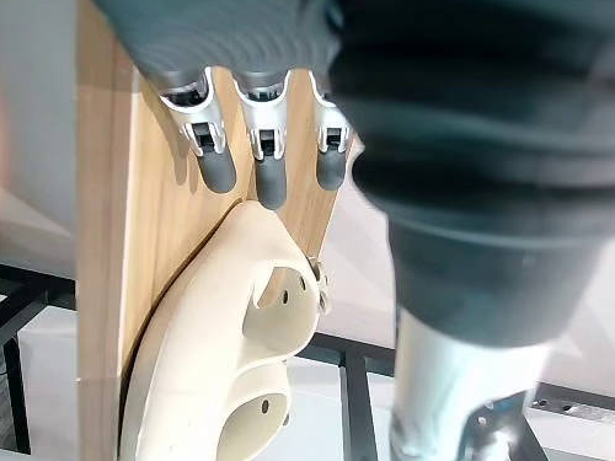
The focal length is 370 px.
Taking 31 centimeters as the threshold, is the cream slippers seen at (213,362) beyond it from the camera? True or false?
false
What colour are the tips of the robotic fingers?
Dark grey.
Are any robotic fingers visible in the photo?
Yes, they are visible.
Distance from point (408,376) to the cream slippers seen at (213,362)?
about 9.5 centimeters
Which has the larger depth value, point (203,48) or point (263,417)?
point (263,417)
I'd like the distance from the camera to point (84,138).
about 8.4 centimeters
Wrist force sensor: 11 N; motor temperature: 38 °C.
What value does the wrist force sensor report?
11 N.
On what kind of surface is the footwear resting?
It is resting on a surface with a light wood-grain finish.
